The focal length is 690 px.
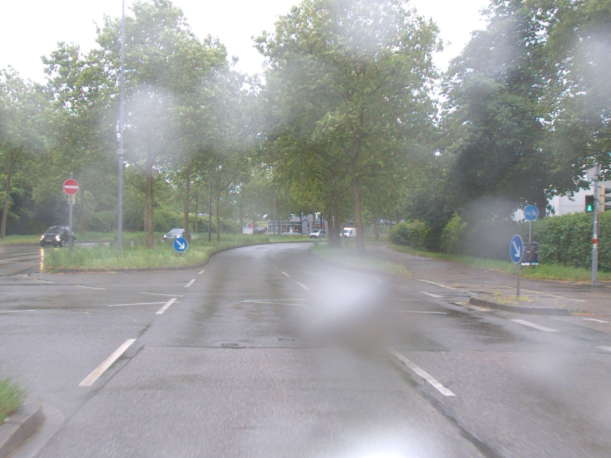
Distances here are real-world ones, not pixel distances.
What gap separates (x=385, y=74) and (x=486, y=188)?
27.3ft

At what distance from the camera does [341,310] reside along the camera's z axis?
43.8 ft

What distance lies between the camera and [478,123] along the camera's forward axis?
3746 centimetres

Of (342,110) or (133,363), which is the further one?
(342,110)

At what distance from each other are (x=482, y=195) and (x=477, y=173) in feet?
3.92

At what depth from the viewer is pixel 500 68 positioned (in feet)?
131

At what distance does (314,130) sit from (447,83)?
10572 millimetres

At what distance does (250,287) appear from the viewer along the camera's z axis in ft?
59.6

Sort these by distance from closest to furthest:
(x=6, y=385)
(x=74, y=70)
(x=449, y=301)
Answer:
(x=6, y=385), (x=449, y=301), (x=74, y=70)

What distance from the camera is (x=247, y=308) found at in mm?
13385

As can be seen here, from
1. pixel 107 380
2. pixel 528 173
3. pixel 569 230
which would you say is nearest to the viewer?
pixel 107 380

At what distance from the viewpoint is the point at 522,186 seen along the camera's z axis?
40044 mm

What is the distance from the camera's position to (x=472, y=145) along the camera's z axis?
124 feet

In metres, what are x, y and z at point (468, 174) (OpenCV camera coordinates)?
(8.91, -2.88, 38.44)

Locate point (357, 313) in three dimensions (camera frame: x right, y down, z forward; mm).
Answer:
(965, 1502, 13015)

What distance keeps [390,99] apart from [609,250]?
14.0 metres

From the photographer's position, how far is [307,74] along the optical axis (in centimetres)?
3240

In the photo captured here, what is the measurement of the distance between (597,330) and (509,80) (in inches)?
1264

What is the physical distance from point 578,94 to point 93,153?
2351cm

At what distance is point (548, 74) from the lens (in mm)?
39443

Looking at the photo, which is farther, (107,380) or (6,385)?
(107,380)

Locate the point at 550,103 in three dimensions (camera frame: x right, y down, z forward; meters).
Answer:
(12.60, -6.15, 36.17)

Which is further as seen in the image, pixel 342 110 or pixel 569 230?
pixel 342 110
